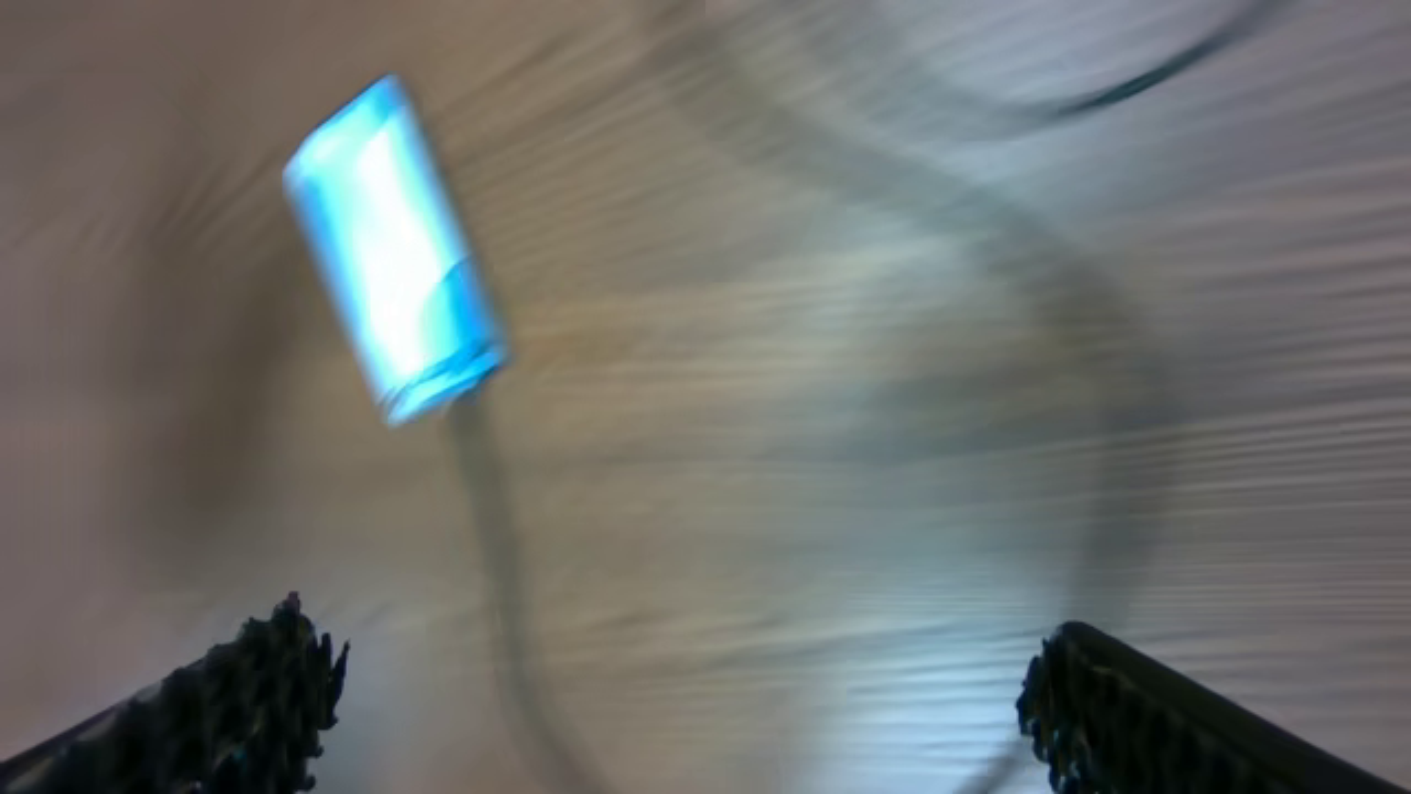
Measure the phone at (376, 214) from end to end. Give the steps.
Physical size ≈ 15.8 cm
Endpoints: (334, 115), (453, 395)
Apparent size = √((453 − 334)² + (395 − 115)²) = 304 px
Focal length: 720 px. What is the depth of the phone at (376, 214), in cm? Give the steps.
Distance from the camera = focal length × physical size / apparent size = 720 × 15.8 / 304 = 37.4 cm
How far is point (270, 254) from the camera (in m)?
0.419
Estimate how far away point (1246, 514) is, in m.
0.264
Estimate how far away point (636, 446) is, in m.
0.353
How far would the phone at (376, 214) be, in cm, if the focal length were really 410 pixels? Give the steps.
Distance from the camera = focal length × physical size / apparent size = 410 × 15.8 / 304 = 21.3 cm
